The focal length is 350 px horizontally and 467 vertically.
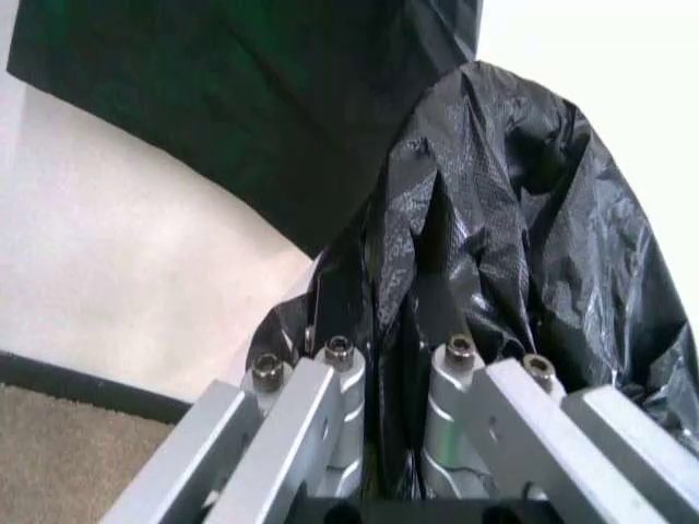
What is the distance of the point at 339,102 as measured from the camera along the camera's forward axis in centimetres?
32.2

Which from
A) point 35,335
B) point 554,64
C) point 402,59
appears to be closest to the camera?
point 402,59

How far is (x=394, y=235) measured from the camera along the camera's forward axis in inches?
4.53

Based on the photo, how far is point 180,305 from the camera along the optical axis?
0.470 meters

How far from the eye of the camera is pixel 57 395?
53.1cm

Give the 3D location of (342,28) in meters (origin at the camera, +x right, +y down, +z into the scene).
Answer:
(-0.004, -0.145, 0.287)

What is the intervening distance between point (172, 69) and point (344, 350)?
0.890ft

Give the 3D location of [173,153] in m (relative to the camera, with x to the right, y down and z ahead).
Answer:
(-0.162, -0.079, 0.326)

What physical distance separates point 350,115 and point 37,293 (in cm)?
40.2

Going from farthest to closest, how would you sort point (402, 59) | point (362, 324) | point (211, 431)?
point (402, 59), point (362, 324), point (211, 431)

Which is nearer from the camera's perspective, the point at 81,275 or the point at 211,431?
the point at 211,431

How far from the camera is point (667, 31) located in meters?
0.362

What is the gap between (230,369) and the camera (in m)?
0.563

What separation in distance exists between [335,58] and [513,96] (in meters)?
0.189

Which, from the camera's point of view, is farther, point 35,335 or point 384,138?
point 35,335

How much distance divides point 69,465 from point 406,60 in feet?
1.999

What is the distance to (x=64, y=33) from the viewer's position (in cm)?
24.5

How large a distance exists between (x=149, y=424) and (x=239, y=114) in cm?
49.1

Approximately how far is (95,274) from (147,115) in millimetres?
202

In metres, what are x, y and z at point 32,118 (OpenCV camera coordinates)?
(-0.277, -0.098, 0.307)

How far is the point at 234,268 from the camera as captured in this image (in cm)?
44.9

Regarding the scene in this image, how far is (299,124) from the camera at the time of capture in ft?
1.080

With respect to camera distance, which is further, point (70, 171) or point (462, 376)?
point (70, 171)
